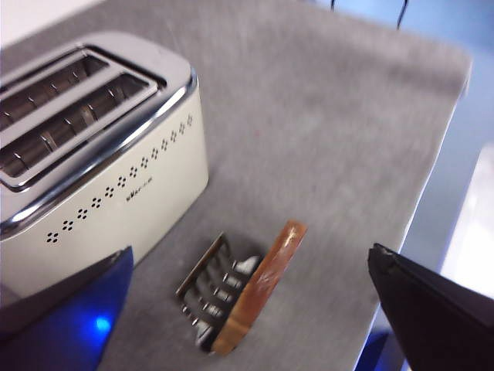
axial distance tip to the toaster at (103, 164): 14.8 centimetres
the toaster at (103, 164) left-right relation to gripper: left
